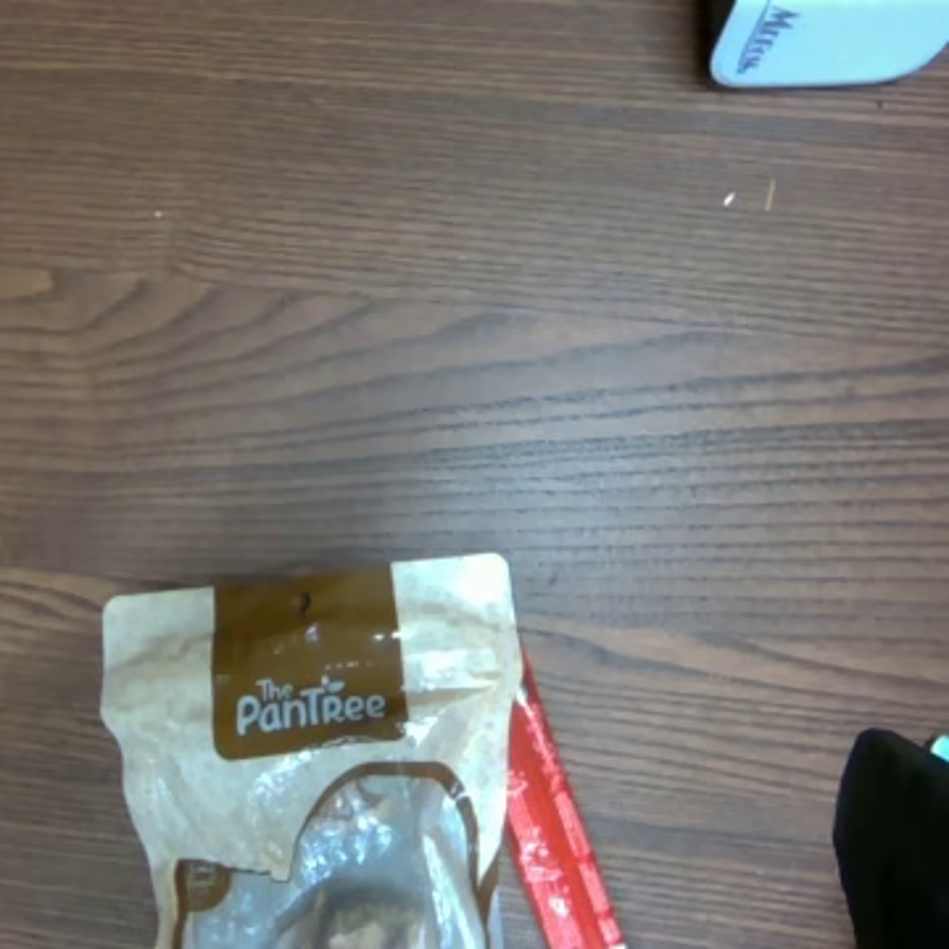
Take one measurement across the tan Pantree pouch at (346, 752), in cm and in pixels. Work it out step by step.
Actual size ≈ 14.2 cm
Edges: (122, 752), (504, 752)
Size in pixels = 504 − 122 = 382 px
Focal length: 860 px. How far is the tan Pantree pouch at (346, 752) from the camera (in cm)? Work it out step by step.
Distance = focal length × actual size ÷ size in pixels = 860 × 14.2 ÷ 382 = 32.0 cm
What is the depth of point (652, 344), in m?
0.342
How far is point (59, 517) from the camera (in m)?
0.342
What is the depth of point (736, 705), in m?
0.328
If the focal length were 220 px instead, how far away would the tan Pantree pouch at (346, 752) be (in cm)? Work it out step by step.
Distance = focal length × actual size ÷ size in pixels = 220 × 14.2 ÷ 382 = 8.2 cm
